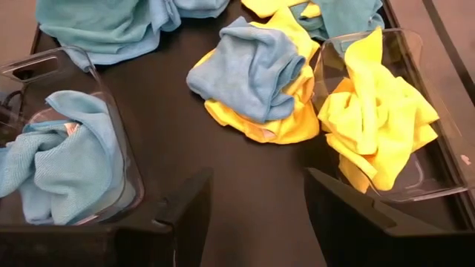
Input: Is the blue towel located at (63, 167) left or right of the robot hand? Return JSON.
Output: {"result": "left"}
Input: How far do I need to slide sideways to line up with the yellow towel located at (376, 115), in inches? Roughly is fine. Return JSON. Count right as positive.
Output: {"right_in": 7}
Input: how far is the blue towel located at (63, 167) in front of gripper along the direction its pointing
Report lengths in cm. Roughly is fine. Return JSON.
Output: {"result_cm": 17}
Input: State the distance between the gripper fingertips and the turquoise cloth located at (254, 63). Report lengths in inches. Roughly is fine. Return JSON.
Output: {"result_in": 14}
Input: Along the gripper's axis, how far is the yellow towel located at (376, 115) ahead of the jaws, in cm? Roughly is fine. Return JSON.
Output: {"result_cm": 22}
